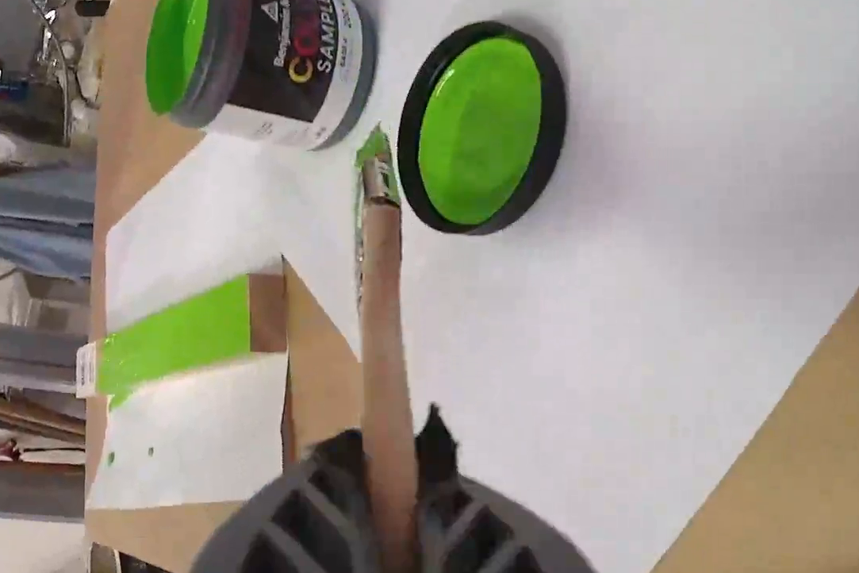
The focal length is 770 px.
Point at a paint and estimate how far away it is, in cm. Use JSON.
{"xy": [262, 57], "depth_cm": 29.6}
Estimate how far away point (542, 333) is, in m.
0.237
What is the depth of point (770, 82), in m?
0.186
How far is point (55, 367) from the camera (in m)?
1.402
